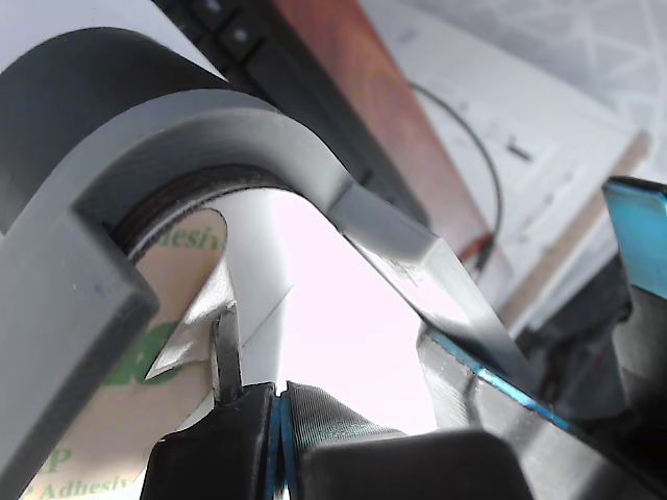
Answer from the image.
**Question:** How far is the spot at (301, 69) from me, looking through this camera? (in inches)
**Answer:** 20.9

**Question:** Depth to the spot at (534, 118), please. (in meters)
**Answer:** 1.691

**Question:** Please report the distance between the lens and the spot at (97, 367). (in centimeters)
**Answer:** 8.1

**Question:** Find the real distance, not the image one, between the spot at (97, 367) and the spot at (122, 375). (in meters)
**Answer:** 0.025

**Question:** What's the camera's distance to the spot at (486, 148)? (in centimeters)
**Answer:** 160.4

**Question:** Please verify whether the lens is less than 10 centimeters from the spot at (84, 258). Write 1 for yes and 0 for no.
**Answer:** 1

